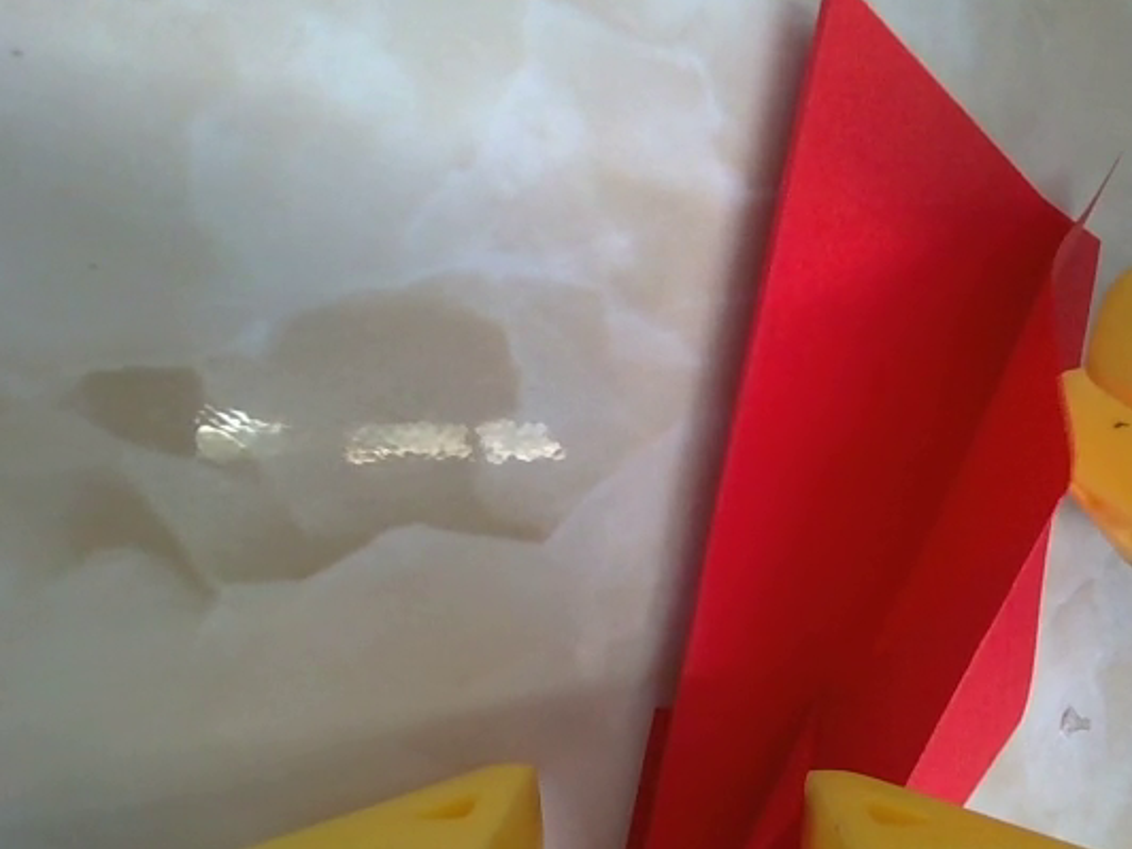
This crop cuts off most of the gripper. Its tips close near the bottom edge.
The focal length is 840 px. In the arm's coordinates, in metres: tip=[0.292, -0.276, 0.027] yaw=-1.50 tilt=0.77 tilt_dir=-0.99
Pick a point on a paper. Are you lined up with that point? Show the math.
Paper: pixel (875, 515)
Where the gripper would land, going straight down: (601, 768)
Gap right in the picture ≈ 0.050 m
Gap up in the picture ≈ 0.029 m
Picture right, in the arm's axes = (cos(yaw), sin(yaw)) = (cos(-1.50), sin(-1.50)) = (0.071, -0.997)
Picture up, in the arm's axes = (-sin(yaw), cos(yaw)) = (0.997, 0.071)
Move = gap right · picture right + gap up · picture up = 0.050 · (0.071, -0.997) + 0.029 · (0.997, 0.071) = (0.032, -0.048) m
Goal = tip + move = (0.292, -0.276) + (0.032, -0.048) = (0.324, -0.324) m
Length of the move = √(0.032² + (-0.048)²) = 0.058 m
Lined up (within 0.02 m)? 0.058 ≥ 0.02, so no
